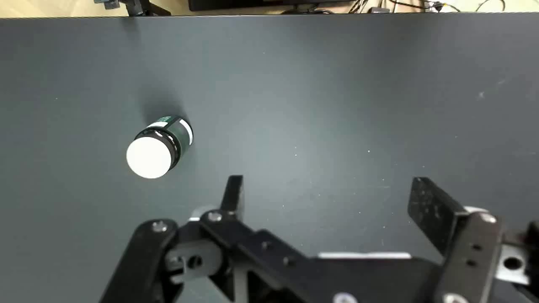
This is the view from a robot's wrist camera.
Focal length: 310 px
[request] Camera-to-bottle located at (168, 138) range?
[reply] 39.5 cm.
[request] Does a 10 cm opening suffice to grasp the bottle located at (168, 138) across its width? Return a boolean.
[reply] True
